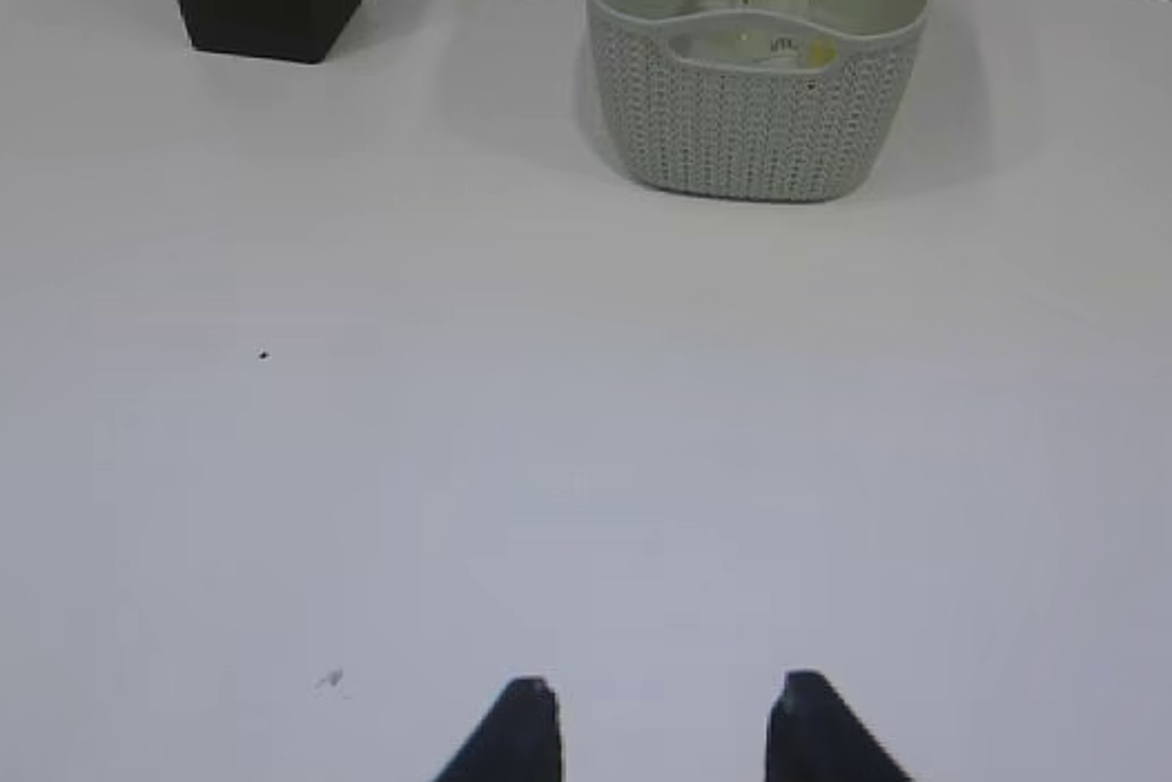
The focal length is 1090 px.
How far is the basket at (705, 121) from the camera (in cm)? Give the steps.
True size ≈ 13.3 cm
Opposite edges: (600, 94), (901, 94)
Size in the image = 901 − 600 = 301 px
Depth = focal length × true size / size in the image = 1090 × 13.3 / 301 = 48.2 cm
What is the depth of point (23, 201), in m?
0.510
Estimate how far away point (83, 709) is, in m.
0.354
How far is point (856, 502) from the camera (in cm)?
41.4
